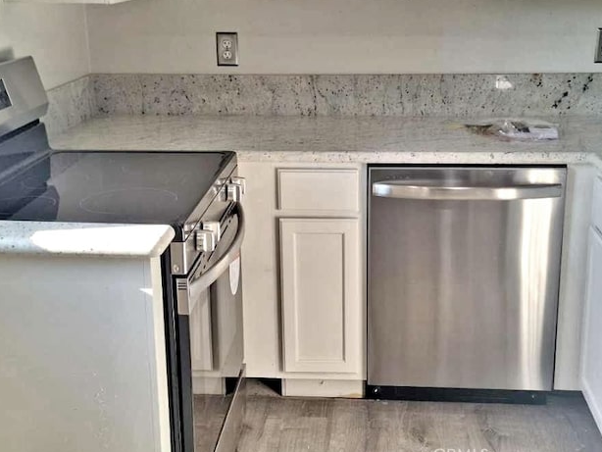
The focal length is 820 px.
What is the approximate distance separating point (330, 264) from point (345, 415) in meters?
0.49

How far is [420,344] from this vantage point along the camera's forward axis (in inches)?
98.9

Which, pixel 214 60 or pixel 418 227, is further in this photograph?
pixel 214 60

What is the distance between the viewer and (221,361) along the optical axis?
81.6 inches

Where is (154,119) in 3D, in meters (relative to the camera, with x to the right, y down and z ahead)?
(-0.51, -0.37, 2.86)

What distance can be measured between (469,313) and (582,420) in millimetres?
494

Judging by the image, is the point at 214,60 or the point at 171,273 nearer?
the point at 171,273

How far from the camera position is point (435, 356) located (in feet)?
8.27

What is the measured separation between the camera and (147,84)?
2.91m

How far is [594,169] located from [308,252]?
855mm

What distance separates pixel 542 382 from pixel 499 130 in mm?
786

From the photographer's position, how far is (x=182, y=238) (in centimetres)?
164

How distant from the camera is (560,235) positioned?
239cm

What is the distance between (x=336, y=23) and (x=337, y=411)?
129 centimetres

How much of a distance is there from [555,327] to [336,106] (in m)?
1.04

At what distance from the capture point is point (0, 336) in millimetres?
1644

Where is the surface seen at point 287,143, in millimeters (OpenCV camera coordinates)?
(-40, -247, 2470)

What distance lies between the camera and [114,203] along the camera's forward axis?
1.78m

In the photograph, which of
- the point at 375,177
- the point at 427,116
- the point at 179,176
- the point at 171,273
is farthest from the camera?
the point at 427,116

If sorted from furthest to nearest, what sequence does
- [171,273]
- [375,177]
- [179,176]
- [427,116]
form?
[427,116], [375,177], [179,176], [171,273]

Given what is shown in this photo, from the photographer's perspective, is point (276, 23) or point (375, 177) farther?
point (276, 23)

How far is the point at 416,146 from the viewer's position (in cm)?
240

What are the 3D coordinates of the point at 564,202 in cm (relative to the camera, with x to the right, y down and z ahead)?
(76, -7, 237)
